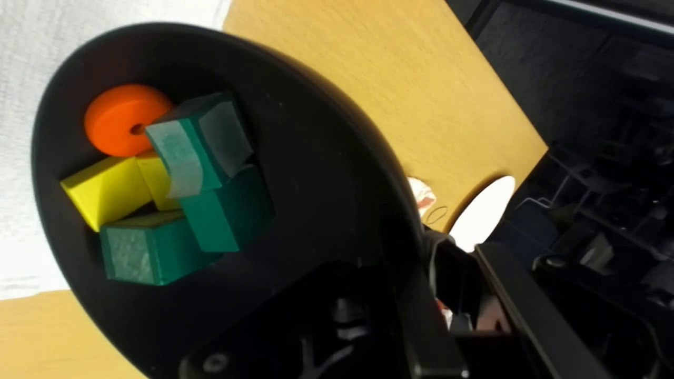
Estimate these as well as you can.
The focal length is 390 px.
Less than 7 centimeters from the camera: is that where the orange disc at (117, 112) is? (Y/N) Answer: N
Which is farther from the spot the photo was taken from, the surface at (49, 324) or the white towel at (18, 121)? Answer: the surface at (49, 324)
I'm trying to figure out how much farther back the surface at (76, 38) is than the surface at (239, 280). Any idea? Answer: 5.2 centimeters
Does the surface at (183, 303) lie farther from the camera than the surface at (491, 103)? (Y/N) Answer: N
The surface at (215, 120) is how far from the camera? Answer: 14.6 centimeters
